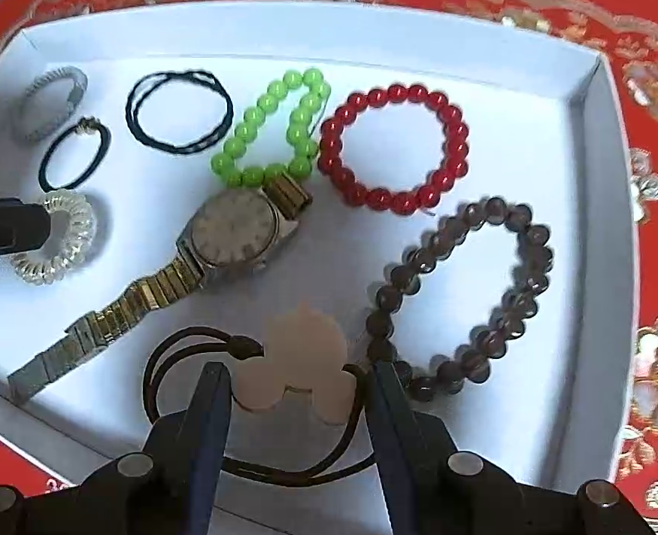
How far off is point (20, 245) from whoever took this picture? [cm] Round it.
About 15 cm
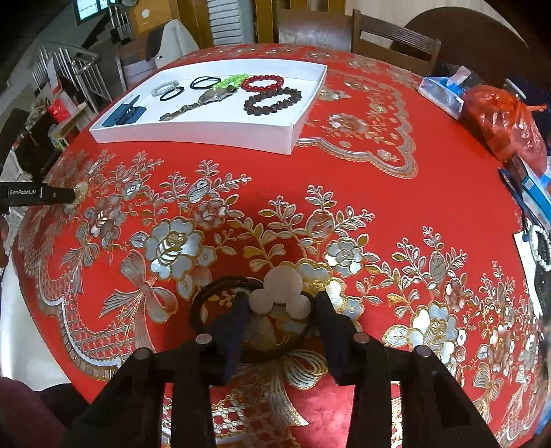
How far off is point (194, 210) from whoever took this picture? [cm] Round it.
About 16 cm
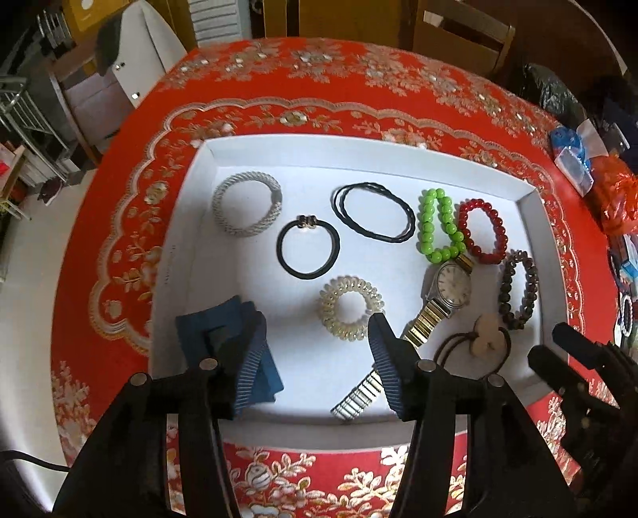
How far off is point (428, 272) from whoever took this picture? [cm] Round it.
About 17 cm
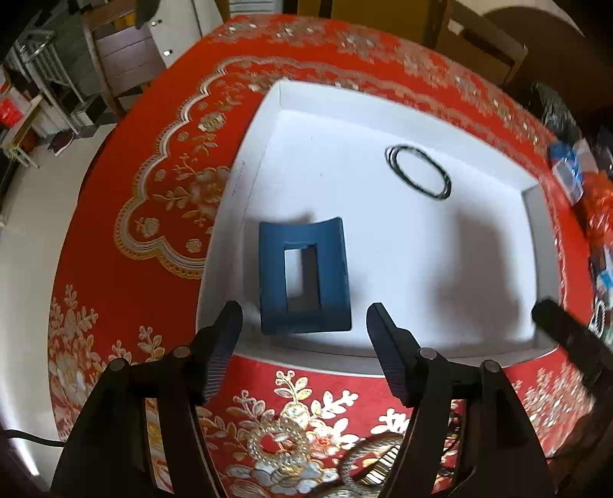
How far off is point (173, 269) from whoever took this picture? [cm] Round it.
About 15 cm
